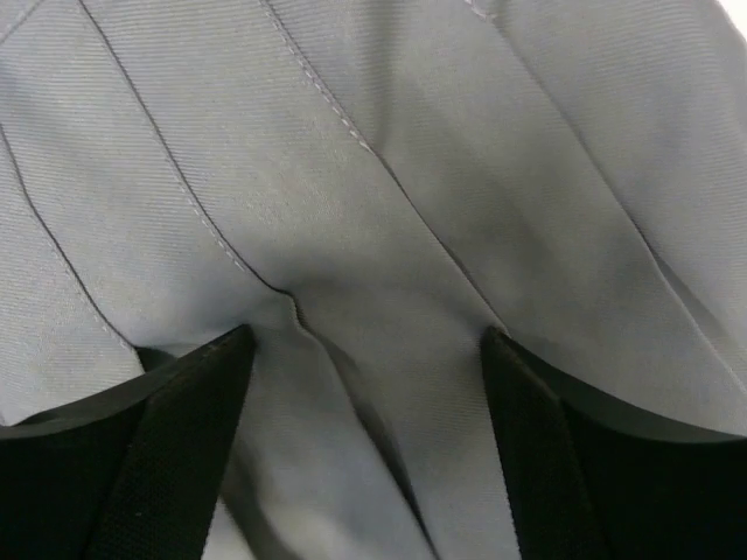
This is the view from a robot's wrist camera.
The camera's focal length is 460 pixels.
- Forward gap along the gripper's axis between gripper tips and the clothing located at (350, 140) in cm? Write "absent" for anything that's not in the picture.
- 3.2 centimetres.
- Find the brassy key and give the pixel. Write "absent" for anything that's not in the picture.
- absent
